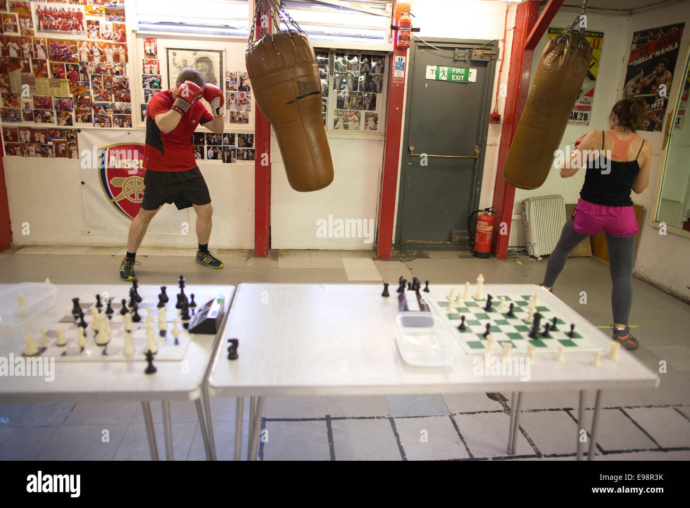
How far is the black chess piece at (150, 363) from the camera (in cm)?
150.9
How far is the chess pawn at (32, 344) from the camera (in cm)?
160.1
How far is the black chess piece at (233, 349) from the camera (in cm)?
160.1
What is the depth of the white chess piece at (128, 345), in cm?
160.8
